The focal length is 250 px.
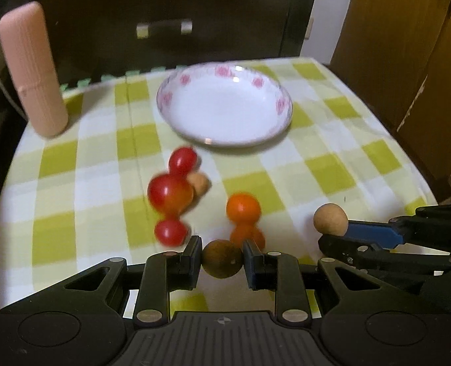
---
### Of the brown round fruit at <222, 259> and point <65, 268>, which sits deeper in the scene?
Point <65, 268>.

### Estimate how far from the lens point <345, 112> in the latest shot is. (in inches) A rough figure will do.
Maybe 15 in.

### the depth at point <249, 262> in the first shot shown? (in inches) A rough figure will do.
I'd say 5 in.

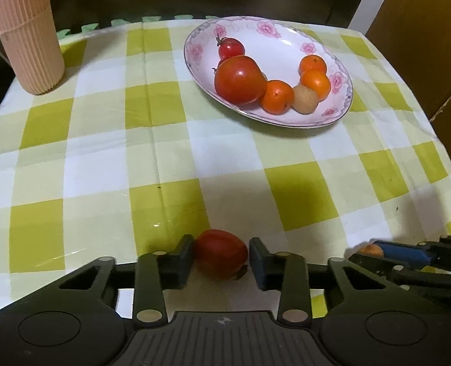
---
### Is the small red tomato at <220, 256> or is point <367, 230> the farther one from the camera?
Point <367, 230> is further.

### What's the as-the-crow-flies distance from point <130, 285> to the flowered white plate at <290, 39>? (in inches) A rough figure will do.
Straight line: 12 in.

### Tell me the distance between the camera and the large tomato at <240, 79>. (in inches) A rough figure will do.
That's 7 in.

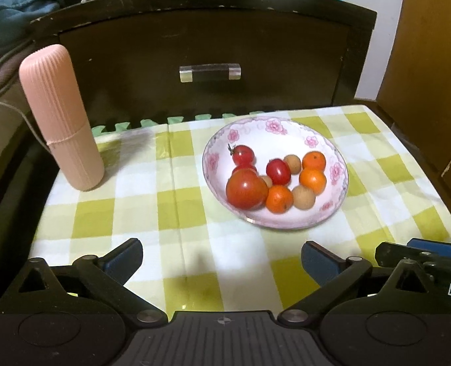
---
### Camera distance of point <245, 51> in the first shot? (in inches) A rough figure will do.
The depth is 17 in.

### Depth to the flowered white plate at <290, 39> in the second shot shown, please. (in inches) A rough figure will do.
The camera is 11 in from the flowered white plate at <290, 39> in the second shot shown.

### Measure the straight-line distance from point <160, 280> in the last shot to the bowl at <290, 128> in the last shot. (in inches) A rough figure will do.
Close to 10 in.

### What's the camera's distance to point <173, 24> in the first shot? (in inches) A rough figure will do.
Estimated at 13 in.

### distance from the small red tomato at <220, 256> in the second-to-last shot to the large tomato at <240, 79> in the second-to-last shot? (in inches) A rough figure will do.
5 in or so.

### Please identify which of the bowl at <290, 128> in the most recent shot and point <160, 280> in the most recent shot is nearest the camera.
Going with point <160, 280> in the most recent shot.

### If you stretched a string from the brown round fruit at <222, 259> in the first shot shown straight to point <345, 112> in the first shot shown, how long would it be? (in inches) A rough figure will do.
Estimated: 14 in.

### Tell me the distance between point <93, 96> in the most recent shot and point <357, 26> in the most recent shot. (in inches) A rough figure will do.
It's about 18 in.

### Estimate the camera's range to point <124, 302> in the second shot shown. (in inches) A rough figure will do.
It's roughly 5 in from the lens.

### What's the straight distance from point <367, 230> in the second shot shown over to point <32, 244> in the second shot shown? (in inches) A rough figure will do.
That's roughly 11 in.

